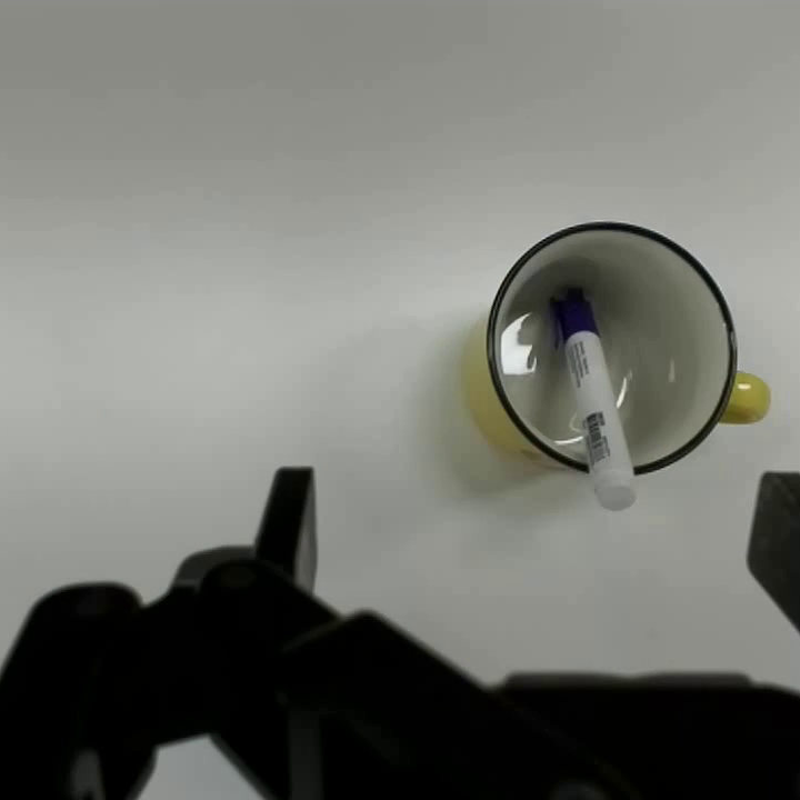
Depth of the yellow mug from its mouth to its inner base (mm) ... 79
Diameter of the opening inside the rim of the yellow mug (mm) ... 88
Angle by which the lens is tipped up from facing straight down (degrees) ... 8
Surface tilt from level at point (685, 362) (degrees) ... 85
